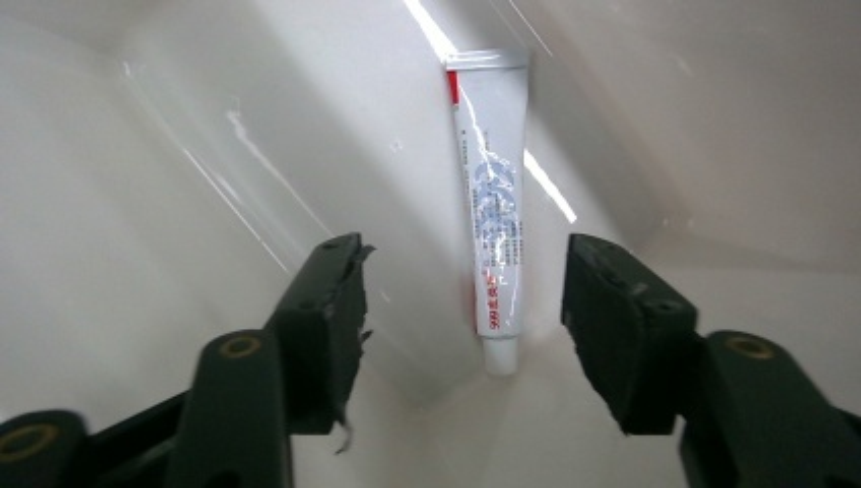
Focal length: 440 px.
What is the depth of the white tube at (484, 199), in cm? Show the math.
True span ≈ 13.1 cm
Endpoints: (484, 49), (484, 356)
Span in the image = 356 - 49 = 307 px
Depth = focal length * true span / span in the image = 440 * 13.1 / 307 = 18.8 cm
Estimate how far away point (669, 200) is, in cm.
19.0
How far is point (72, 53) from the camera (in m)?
0.180
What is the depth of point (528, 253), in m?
0.195
